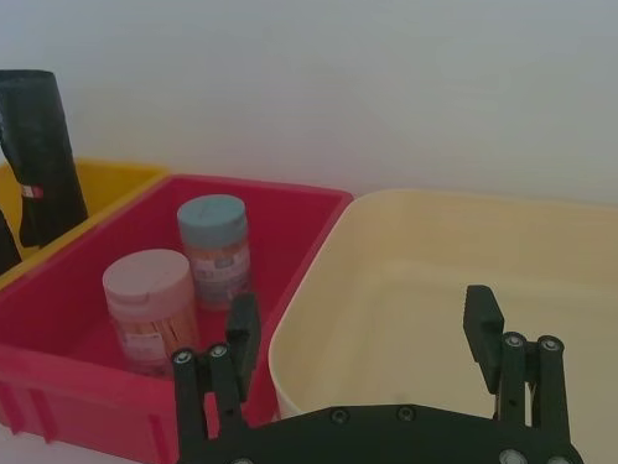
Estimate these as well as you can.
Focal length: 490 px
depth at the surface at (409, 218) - 16in
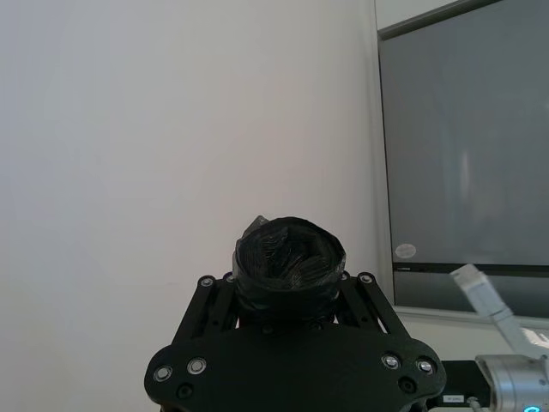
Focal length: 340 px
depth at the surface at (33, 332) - 13in
